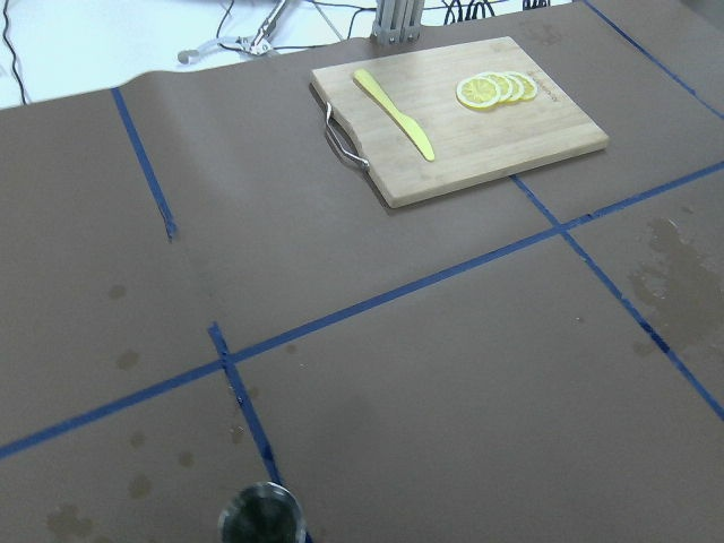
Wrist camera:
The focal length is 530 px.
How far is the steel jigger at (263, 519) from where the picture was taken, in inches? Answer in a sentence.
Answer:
From the viewpoint of this photo, the steel jigger at (263, 519) is 12.7 inches away.
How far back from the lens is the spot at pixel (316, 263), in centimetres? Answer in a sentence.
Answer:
The spot at pixel (316, 263) appears at a camera distance of 54.4 centimetres.
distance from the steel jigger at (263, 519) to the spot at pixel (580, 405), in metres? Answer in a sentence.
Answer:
Between the steel jigger at (263, 519) and the spot at pixel (580, 405), the distance is 0.314 metres.
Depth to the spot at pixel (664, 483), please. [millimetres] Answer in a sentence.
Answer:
The estimated depth of the spot at pixel (664, 483) from the camera is 457 millimetres.
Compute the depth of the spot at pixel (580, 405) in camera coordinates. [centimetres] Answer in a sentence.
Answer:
Relative to the camera, the spot at pixel (580, 405) sits at a depth of 49.0 centimetres.
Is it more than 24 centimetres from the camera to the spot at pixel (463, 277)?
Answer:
Yes
